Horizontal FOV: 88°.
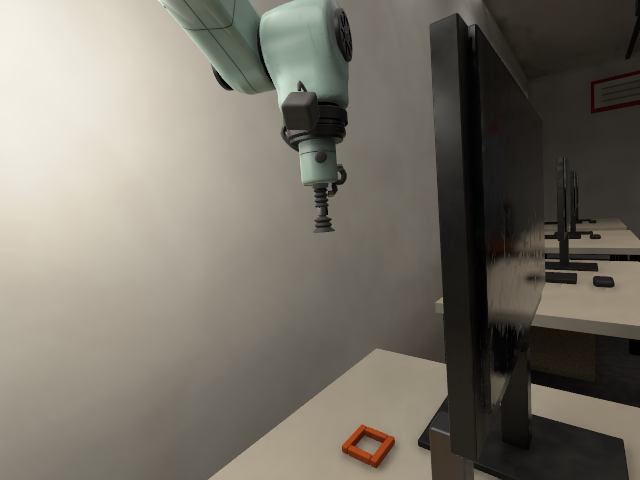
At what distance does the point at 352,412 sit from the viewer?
0.695 m

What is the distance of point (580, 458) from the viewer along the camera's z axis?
1.684 feet

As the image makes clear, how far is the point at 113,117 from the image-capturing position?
66.8cm

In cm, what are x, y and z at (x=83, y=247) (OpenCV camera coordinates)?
(-45.0, 1.4, 62.7)

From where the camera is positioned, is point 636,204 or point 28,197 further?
point 636,204

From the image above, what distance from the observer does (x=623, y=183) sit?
16.158ft

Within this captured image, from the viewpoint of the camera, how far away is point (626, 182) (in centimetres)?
490.3

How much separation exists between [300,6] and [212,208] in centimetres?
60.7

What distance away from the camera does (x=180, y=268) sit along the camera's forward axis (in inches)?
30.58

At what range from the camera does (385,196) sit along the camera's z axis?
1.573m

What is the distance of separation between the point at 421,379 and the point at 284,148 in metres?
0.765

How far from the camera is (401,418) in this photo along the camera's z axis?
2.172ft

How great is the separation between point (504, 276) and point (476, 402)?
0.141 m

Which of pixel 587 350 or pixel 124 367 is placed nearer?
pixel 124 367

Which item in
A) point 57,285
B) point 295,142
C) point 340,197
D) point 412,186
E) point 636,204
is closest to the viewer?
point 295,142

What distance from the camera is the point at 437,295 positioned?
2114 mm

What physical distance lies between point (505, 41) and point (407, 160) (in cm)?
343.6

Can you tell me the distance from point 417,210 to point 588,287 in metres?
0.838

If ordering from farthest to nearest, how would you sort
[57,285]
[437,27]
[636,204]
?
[636,204] > [57,285] > [437,27]

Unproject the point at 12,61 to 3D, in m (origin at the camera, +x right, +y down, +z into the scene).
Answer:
(-0.514, -0.298, 0.551)

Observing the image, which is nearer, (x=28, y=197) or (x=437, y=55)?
(x=437, y=55)

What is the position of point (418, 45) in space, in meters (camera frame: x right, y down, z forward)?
(0.566, -1.117, 1.895)

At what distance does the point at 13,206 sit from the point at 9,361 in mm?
257
